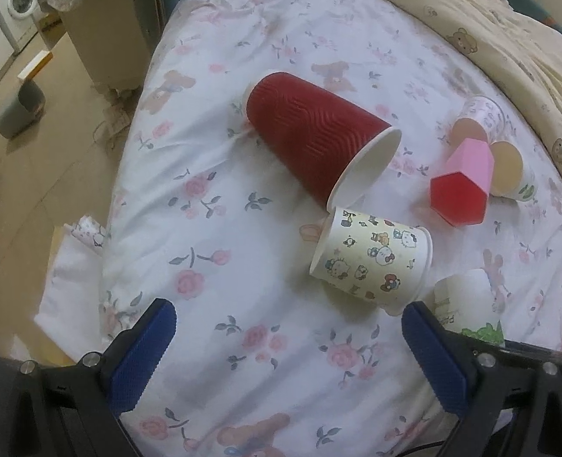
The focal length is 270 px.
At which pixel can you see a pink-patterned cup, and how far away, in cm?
(480, 115), 23.9 cm

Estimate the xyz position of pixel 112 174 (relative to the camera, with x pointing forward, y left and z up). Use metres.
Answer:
(0.729, 0.545, 0.173)

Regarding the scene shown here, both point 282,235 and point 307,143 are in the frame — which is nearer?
point 307,143

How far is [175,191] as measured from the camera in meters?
0.20

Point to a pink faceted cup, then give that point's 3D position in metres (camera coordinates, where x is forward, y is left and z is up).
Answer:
(463, 185), at (0.204, -0.168, 0.040)

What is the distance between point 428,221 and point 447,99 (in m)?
0.23

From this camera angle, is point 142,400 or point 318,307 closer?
point 142,400

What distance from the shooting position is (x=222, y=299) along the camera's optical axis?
0.18 meters

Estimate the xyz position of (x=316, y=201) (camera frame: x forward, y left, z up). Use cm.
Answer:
(22.9, -3.1, 2.4)

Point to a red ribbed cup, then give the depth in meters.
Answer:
(317, 137), 0.181 meters

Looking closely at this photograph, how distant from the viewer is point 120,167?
8.53 inches

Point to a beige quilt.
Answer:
(482, 34)

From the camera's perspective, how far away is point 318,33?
31.9cm

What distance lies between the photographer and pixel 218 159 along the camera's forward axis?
0.23 m

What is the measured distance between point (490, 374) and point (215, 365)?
16.3 centimetres

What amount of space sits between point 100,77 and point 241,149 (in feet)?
2.77

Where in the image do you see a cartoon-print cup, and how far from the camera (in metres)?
[373,264], 0.160 metres

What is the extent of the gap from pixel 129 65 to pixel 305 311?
0.87 metres

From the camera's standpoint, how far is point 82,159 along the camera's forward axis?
29.06 inches

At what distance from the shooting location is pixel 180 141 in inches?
8.58

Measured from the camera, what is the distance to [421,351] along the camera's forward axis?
0.09 metres

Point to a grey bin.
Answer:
(20, 108)

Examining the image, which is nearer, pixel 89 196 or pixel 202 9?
pixel 202 9
